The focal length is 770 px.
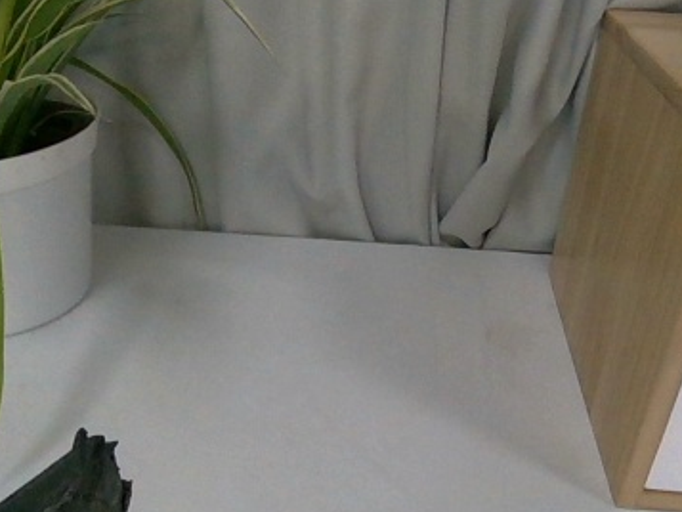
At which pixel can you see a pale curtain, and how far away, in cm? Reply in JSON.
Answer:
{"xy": [377, 27], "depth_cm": 56.5}

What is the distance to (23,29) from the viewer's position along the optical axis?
447 millimetres

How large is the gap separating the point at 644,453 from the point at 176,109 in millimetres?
433

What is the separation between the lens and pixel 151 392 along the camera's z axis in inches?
18.55

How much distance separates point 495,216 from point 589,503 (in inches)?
10.96

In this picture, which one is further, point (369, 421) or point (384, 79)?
point (384, 79)

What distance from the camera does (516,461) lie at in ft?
1.410

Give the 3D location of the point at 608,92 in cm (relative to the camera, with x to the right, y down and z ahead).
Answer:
(17.3, -10.5, 49.8)

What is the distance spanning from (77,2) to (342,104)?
0.658ft

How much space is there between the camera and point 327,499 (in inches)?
15.77

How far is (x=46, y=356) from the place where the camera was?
498 millimetres

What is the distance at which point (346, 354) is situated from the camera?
52.1cm

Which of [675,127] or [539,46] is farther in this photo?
[539,46]

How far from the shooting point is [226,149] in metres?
0.626

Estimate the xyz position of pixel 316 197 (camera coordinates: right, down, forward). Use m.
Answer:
(-0.020, -0.047, 0.643)

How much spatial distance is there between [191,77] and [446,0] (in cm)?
20.4

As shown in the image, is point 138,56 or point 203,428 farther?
point 138,56

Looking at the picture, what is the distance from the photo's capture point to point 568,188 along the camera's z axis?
0.584 metres
